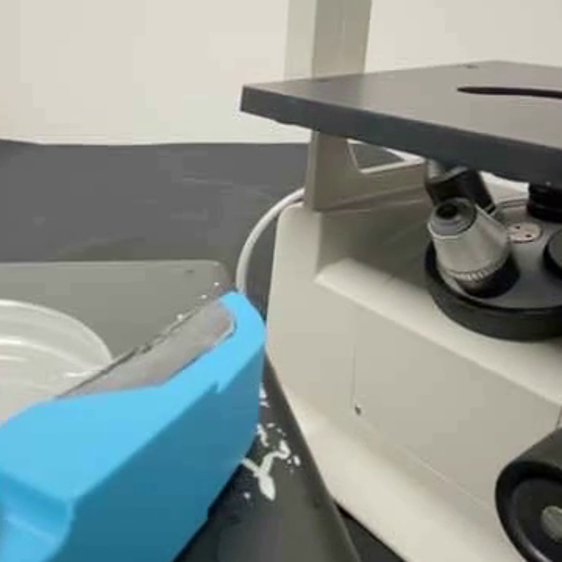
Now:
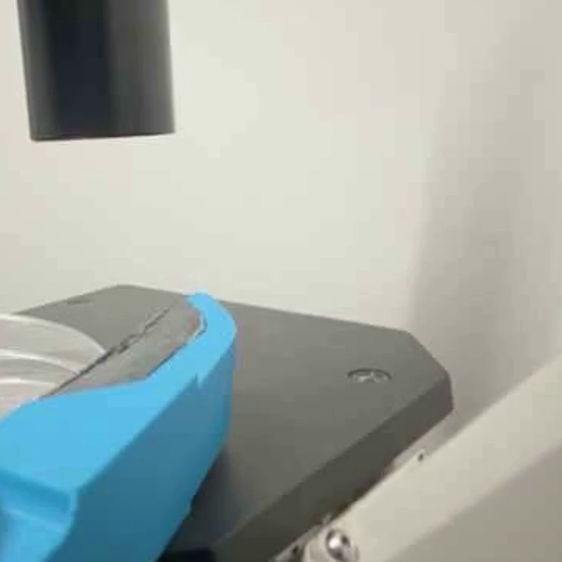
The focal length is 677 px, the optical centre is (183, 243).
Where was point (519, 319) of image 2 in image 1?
out of view
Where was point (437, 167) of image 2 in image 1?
out of view
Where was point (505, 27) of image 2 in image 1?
out of view
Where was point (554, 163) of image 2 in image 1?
out of view
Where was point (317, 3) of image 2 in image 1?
out of view
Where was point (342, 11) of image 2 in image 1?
out of view
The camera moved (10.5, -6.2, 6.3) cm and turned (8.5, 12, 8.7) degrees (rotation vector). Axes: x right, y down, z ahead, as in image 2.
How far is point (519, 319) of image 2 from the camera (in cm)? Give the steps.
Same point in image 1: out of view, so can't triangulate
Estimated depth ≈ 41.4 cm
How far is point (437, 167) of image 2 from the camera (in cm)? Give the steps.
Same point in image 1: out of view, so can't triangulate
Estimated depth ≈ 40.8 cm
